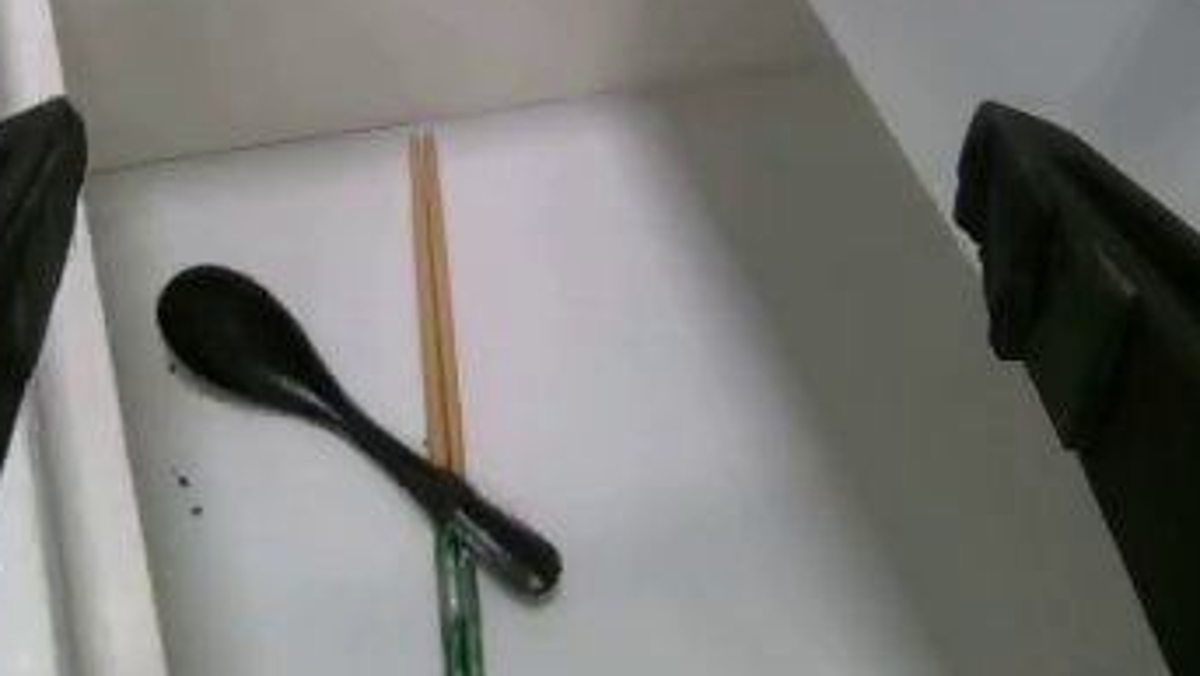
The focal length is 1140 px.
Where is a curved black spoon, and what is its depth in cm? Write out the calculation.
Pixel: (232, 334)
Opposite edges: (171, 279), (529, 598)
Size in pixels = sqrt((529 - 171)**2 + (598 - 279)**2) = 480 px
Actual size ~ 16.9 cm
Distance = focal length * actual size / size in pixels = 1140 * 16.9 / 480 = 40.1 cm
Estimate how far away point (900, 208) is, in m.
0.48
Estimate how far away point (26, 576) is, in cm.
21.9
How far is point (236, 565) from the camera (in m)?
0.39
